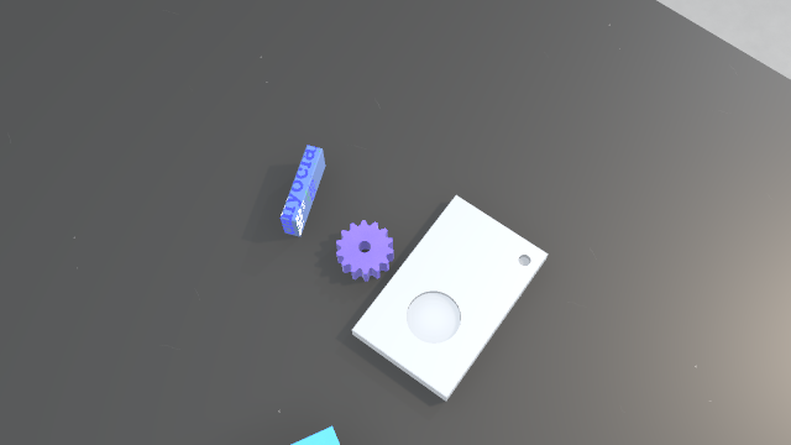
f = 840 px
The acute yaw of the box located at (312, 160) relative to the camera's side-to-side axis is 74 degrees.
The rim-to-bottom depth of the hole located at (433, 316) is 0.3cm.
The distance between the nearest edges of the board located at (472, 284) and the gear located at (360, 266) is 0.7cm.
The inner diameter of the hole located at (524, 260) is 0.8cm.
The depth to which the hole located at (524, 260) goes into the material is 0.4cm.
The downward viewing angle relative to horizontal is 67 degrees.
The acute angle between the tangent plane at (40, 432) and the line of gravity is 90 degrees.
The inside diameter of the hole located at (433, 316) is 3.4cm.
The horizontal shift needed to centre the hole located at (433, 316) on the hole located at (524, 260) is 7.1cm.
